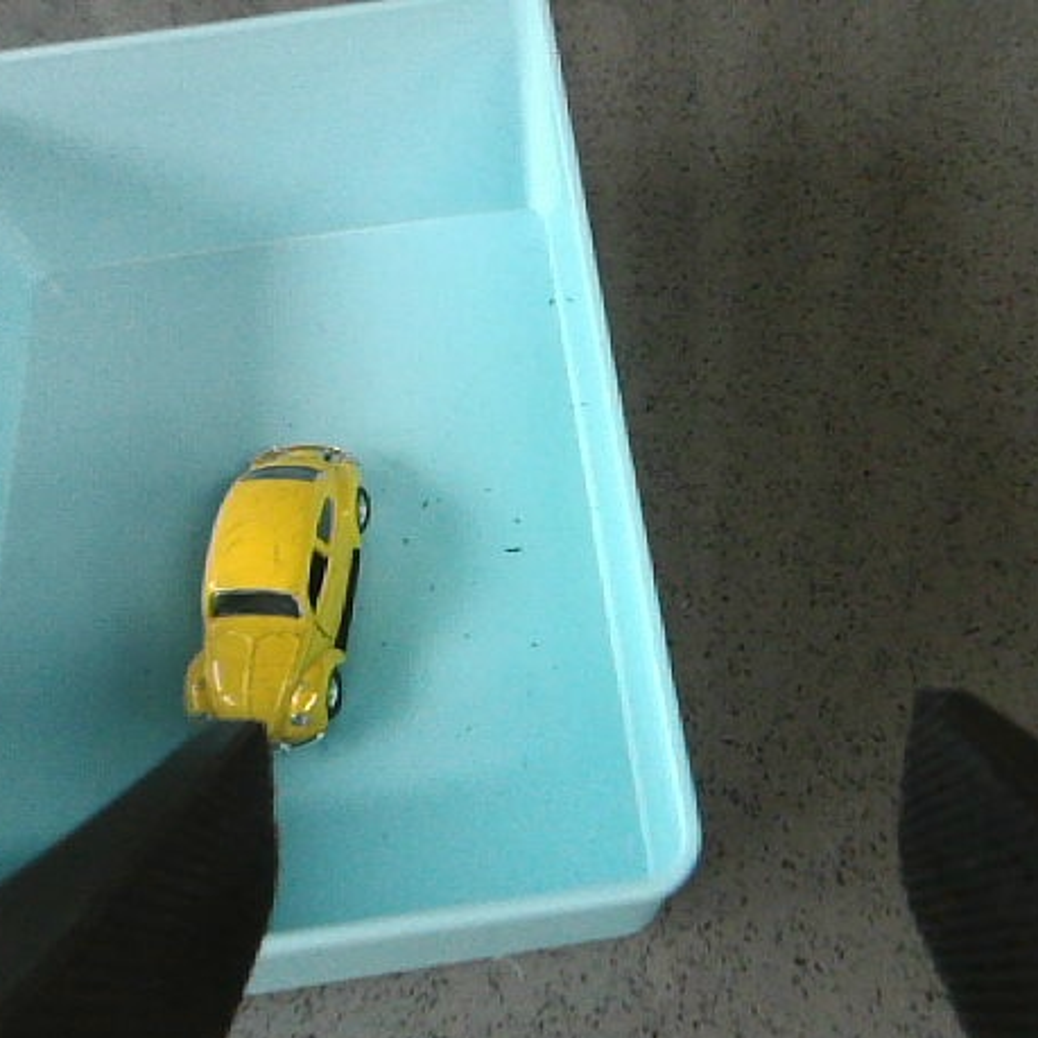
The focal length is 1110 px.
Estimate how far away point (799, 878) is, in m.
0.341
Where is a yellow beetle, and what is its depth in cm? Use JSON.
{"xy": [283, 564], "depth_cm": 35.5}
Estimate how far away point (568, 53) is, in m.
0.529
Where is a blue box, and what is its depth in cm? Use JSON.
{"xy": [188, 249], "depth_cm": 46.6}
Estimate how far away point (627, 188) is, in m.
0.487
